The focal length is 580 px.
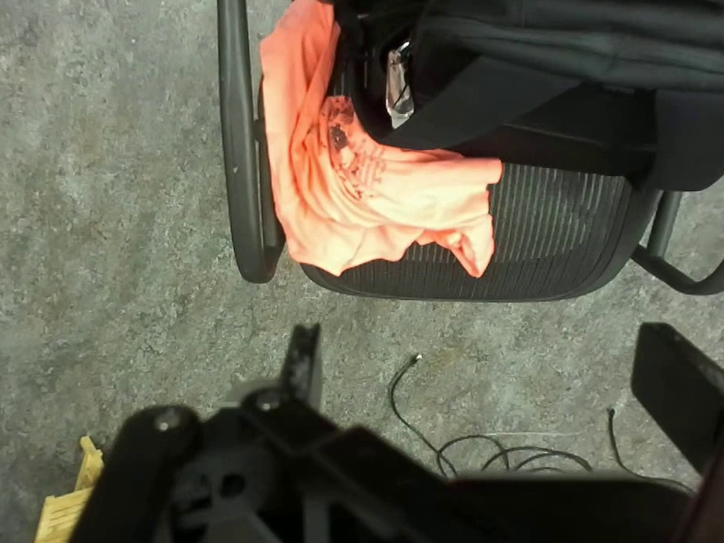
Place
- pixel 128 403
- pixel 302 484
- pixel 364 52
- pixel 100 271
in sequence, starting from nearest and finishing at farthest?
pixel 302 484 < pixel 364 52 < pixel 100 271 < pixel 128 403

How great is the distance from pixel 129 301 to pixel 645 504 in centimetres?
155.1

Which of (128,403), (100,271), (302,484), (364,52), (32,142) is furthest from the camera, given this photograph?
(128,403)

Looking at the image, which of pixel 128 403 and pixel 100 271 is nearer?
pixel 100 271

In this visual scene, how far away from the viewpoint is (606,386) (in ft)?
5.039

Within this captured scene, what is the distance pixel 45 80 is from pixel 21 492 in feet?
4.327

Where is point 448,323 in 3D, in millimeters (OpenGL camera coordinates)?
(220, -132, -1479)

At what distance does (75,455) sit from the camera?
5.752 feet

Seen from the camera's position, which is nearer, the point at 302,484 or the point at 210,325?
the point at 302,484

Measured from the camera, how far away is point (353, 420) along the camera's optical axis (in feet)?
5.352

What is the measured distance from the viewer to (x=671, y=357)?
0.139 m

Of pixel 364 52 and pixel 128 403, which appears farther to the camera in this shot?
pixel 128 403

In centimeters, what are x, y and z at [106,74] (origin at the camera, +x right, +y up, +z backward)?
(-55.0, 42.4, -124.5)

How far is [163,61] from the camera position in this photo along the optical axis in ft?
4.024

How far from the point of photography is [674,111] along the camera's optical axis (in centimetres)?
42.1

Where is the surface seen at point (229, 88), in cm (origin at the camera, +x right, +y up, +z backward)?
(-12.8, 17.6, -55.7)

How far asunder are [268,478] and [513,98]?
15.38 inches

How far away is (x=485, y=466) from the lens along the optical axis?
5.488 feet

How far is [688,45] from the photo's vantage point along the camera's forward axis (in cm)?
36.8

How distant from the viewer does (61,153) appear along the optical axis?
4.361 feet

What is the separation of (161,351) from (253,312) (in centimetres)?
29.3

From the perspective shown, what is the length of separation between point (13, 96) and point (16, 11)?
7.11 inches

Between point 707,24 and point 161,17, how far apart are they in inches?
43.35
